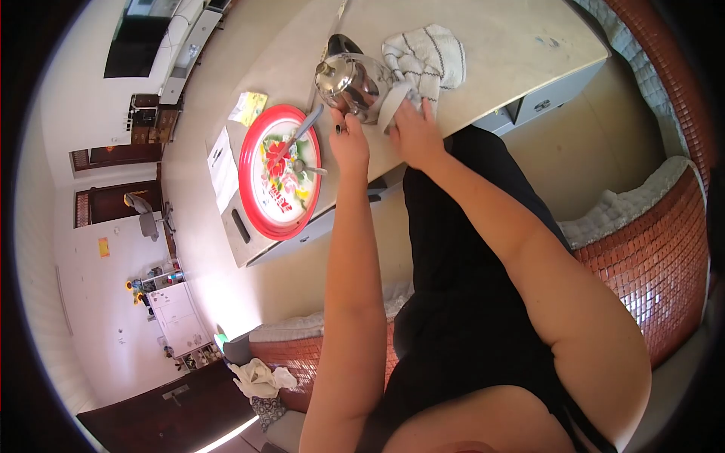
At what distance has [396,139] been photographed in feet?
1.308

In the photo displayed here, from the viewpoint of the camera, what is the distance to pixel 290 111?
20.93 inches

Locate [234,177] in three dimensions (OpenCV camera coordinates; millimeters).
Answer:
(-532, -185, 779)

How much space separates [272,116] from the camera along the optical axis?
0.570m

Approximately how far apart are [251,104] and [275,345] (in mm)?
1057

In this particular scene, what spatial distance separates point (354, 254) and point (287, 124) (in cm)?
48.8

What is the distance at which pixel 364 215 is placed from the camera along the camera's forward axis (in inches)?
13.60

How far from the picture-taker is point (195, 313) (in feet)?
10.478

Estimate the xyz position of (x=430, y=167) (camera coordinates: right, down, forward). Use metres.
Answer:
(0.097, -0.094, 0.366)

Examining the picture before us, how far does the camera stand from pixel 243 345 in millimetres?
1128

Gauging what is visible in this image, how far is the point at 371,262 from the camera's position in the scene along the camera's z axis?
13.12 inches

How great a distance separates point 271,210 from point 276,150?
18.8 cm

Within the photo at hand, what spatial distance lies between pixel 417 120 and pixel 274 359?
1.213m

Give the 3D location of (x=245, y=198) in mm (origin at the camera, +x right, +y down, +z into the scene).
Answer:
(-415, -87, 689)

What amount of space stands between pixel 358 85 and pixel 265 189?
0.445m

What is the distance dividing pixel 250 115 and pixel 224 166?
30.4cm

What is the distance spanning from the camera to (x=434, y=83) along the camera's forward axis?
1.195 ft

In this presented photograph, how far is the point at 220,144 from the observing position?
80.9cm
